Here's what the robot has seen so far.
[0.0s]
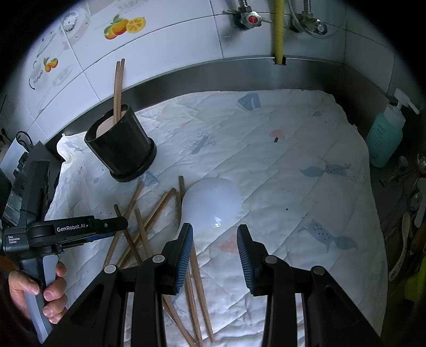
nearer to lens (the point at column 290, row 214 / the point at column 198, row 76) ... point at column 290, row 214
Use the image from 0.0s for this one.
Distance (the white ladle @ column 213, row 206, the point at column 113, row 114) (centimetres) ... 26
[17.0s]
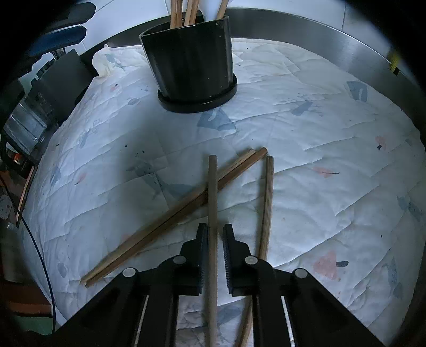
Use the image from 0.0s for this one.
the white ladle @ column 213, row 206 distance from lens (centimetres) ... 21
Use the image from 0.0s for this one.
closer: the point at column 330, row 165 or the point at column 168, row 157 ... point at column 330, row 165
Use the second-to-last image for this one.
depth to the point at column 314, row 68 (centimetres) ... 25
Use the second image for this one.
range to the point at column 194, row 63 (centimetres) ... 13
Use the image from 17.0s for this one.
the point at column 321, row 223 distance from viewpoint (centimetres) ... 12
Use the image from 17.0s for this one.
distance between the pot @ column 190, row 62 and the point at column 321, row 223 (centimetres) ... 19
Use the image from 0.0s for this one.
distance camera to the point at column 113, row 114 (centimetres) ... 26
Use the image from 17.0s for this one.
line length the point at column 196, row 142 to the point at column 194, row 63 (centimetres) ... 9
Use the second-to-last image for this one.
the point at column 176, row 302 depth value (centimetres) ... 16
